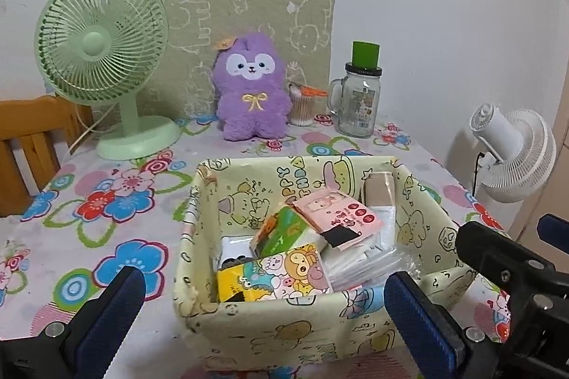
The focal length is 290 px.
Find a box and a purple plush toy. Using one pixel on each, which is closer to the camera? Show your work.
Box: pixel (248, 335), depth ≈ 13.4 cm
Purple plush toy: pixel (248, 72), depth ≈ 48.8 cm
Depths: 13.4 < 48.8
Closer: box
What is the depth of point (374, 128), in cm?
53.5
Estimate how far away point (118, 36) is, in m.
0.319
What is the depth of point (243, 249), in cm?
28.0
